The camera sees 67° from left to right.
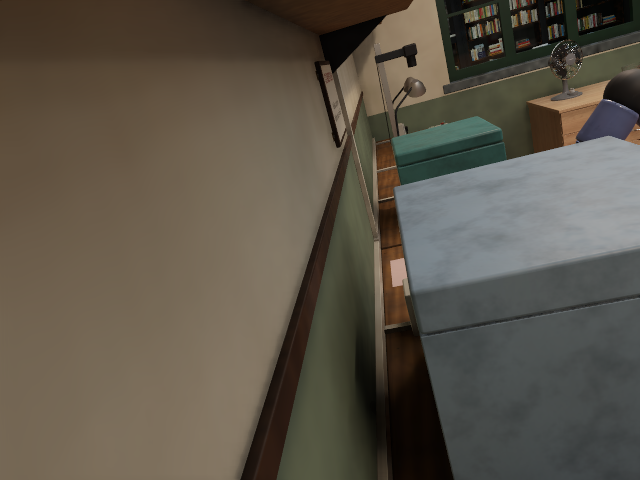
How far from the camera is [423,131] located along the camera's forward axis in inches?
79.70

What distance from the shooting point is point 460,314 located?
1.785 ft

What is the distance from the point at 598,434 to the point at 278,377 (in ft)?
1.434

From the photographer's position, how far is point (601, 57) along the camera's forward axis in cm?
366.9

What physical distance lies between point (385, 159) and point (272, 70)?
2610 millimetres

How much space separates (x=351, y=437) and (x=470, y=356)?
0.198 metres

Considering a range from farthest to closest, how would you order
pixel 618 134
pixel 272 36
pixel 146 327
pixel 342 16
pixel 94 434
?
pixel 342 16
pixel 618 134
pixel 272 36
pixel 146 327
pixel 94 434

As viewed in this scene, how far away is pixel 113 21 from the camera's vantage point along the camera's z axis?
0.272 meters

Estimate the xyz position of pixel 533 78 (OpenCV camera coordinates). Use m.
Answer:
(1.679, -1.270, 3.768)

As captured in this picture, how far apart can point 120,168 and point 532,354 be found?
494 millimetres

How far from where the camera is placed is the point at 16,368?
16.0 cm

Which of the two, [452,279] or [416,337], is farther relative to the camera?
[416,337]

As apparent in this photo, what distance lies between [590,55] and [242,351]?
4223 millimetres

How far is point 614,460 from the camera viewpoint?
59.3cm

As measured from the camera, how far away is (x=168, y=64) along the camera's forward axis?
0.332 meters

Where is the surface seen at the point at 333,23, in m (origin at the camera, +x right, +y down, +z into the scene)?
(0.033, -0.536, 1.187)

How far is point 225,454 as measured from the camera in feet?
0.946

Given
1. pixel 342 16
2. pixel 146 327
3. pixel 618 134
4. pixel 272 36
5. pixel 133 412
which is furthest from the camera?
pixel 342 16

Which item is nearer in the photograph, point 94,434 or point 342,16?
point 94,434

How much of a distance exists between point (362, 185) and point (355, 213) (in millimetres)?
389

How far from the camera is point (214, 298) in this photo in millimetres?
321

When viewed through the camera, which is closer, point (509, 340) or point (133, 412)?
point (133, 412)

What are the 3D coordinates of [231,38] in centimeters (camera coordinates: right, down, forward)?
(-9.3, -21.1, 50.2)
